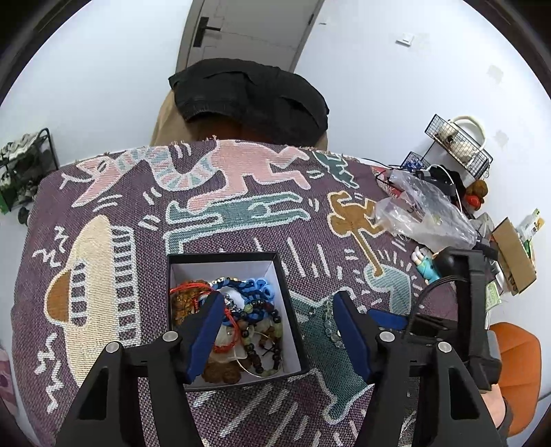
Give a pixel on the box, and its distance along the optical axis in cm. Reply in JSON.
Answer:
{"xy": [289, 322], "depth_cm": 17.2}

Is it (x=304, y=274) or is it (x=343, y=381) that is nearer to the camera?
(x=343, y=381)

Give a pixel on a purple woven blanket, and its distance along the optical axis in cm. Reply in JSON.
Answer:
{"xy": [103, 213], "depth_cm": 22.3}

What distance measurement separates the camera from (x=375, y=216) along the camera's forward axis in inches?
14.93

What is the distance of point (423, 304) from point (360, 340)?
0.323 m

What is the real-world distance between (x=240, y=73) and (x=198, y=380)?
626 mm

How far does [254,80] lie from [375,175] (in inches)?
16.87

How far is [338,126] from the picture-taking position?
109.0 centimetres

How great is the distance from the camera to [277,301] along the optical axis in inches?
7.70

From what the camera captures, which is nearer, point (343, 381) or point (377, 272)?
point (343, 381)

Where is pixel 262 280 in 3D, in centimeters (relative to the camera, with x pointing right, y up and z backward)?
(-1.5, -4.2, -21.3)

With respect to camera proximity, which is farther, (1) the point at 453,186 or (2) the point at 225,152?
(1) the point at 453,186

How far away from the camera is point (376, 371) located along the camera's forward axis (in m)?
0.061

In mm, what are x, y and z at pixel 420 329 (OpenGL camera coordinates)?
(165, -105, -187)

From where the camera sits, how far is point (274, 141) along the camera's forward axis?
0.543 m

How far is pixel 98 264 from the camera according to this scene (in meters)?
0.183

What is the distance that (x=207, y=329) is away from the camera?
88 mm

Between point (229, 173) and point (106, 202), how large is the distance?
8.36 inches

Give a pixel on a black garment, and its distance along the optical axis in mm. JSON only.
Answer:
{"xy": [248, 99], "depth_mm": 479}

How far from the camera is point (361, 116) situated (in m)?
0.932
